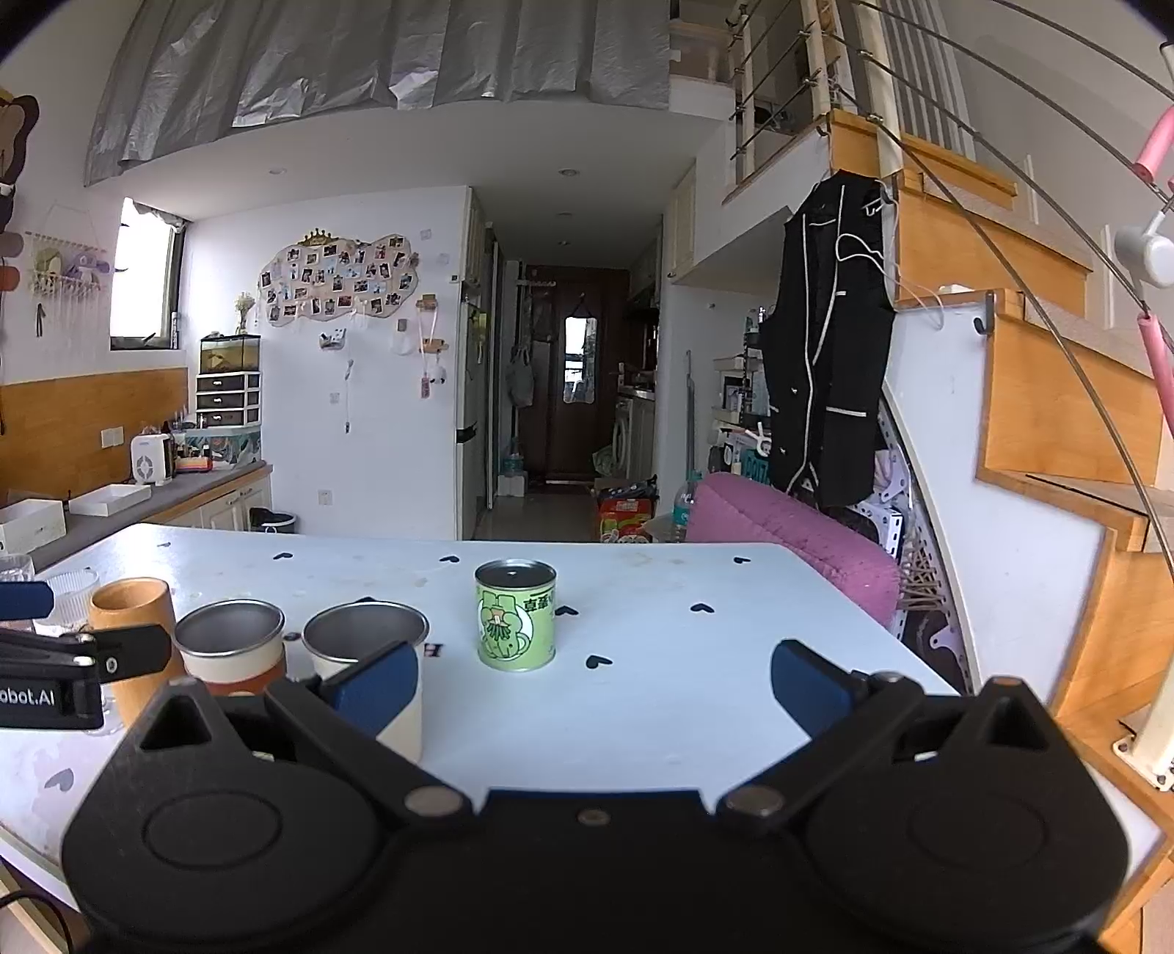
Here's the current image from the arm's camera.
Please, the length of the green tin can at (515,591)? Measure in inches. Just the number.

4.2

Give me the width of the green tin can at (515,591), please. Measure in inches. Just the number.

2.7

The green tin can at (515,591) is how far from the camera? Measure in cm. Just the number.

46.7

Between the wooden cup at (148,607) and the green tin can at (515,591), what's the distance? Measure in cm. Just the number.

30.6

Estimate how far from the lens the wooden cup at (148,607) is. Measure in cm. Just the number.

27.8

